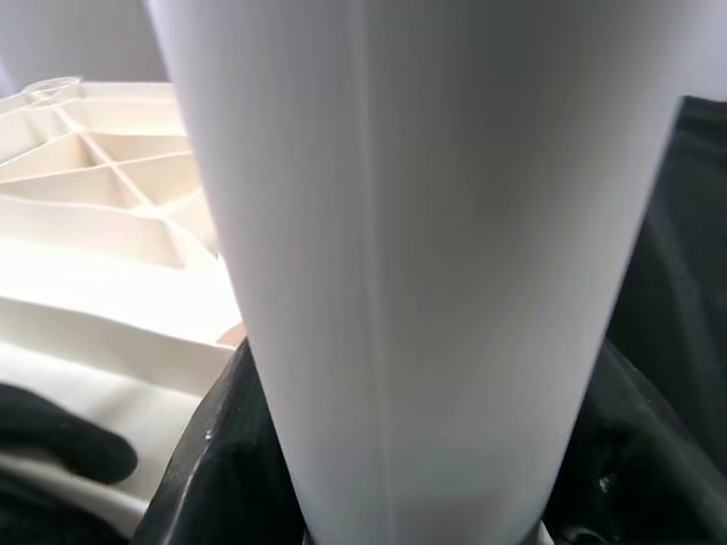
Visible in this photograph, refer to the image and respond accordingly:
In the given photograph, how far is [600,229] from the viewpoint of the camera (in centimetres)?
5.1

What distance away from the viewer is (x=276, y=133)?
0.044 meters

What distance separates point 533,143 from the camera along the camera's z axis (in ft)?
0.145

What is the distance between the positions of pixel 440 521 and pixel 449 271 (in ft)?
0.105

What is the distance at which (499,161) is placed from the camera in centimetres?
4.5

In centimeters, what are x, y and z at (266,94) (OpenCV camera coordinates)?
(-0.9, -1.6, 4.2)

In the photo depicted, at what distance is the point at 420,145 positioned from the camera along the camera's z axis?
0.043 metres

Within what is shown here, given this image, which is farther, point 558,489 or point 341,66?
point 558,489

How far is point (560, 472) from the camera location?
60 millimetres

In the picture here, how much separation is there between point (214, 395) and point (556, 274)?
0.155ft

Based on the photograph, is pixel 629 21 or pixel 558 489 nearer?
pixel 629 21

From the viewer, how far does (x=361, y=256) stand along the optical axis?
48mm

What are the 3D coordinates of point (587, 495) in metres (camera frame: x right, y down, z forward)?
(0.028, 0.029, 0.058)

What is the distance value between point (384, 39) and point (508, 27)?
0.034 ft

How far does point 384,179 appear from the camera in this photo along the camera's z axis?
0.044 m

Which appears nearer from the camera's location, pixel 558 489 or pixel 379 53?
pixel 379 53

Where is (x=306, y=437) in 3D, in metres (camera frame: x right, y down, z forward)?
(-0.007, 0.021, 0.056)

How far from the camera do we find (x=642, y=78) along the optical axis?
43mm

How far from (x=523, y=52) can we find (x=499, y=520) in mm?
55

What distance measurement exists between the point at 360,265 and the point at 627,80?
3.1 centimetres
